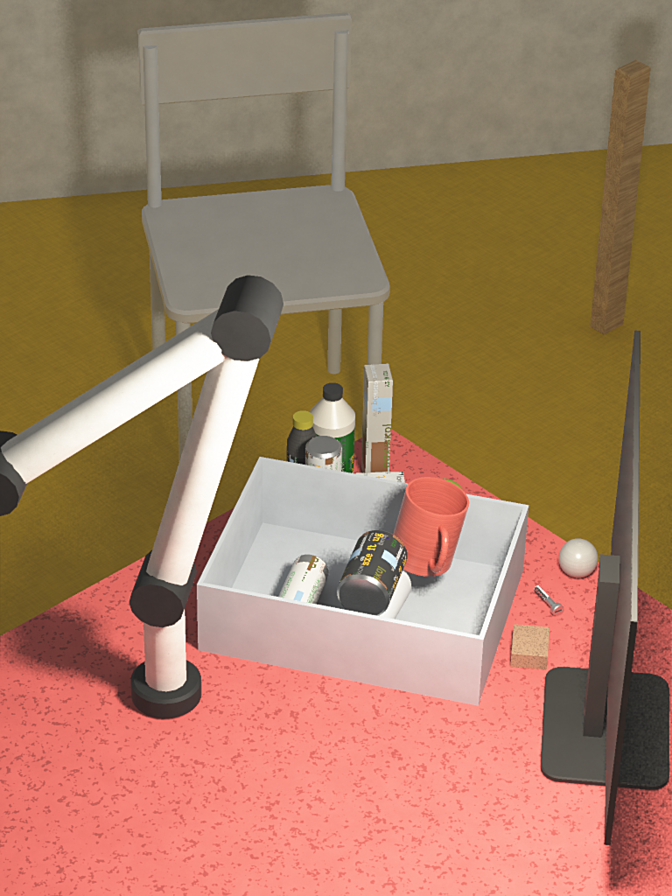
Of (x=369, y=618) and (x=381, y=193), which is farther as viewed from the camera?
(x=381, y=193)

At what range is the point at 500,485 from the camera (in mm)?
5071

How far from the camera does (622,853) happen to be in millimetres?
3163

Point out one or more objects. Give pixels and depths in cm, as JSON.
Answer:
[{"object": "mug", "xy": [430, 524], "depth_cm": 343.1}, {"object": "ball", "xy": [577, 557], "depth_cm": 355.9}]

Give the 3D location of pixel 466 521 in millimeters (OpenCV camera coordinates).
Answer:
(188, 105, 3575)

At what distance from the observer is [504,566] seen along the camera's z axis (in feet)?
11.241

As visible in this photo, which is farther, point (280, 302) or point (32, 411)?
point (32, 411)

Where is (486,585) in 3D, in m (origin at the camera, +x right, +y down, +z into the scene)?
(0.216, 0.198, 3.574)

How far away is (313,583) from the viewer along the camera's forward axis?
3500 mm

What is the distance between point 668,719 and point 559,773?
0.187 metres

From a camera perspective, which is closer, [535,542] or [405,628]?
[405,628]

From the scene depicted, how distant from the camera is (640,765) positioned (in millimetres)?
3277

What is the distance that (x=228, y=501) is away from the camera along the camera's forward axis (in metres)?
5.011

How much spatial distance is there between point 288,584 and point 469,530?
285mm

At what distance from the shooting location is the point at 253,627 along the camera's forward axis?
3403 millimetres

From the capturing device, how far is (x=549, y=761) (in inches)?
129.09

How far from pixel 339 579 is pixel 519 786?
1.554 feet

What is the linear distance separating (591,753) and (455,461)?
1.880 m
